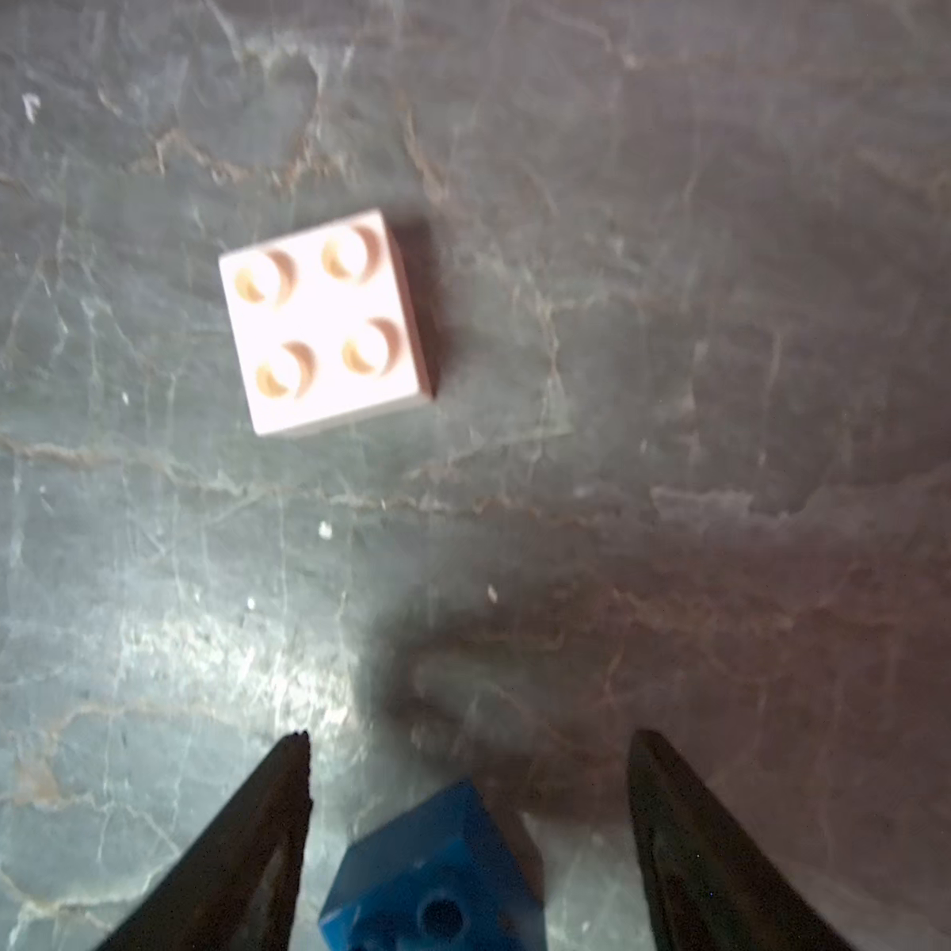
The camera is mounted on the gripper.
Prompt: How far off are the gripper fingertips from the white square at (315,288)? No need to be exact.
Response: about 3 inches

Prompt: Does pointing the jaws straight at the blue square brick at (432,886) require an upward or a downward shift in the gripper camera image?
Response: down

